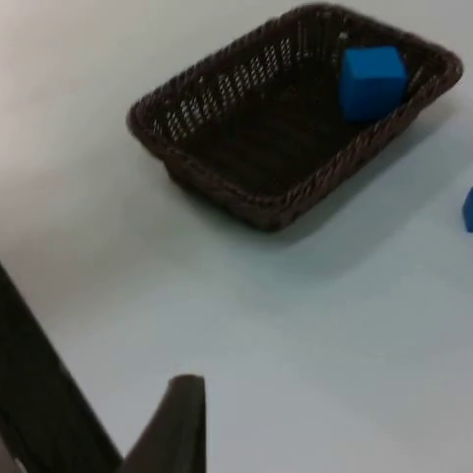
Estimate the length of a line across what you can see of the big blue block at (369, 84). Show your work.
Actual span: about 6.2 cm
Endpoints: (340, 84), (406, 84)
Apparent span = 406 - 340 = 66 px
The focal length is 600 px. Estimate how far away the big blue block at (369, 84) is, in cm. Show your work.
Distance = focal length * actual span / apparent span = 600 * 6.2 / 66 = 56.4 cm
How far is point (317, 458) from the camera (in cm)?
39.3
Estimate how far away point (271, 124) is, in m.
0.612
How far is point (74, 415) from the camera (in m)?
1.300
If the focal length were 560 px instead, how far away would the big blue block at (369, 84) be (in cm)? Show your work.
Distance = focal length * actual span / apparent span = 560 * 6.2 / 66 = 52.6 cm
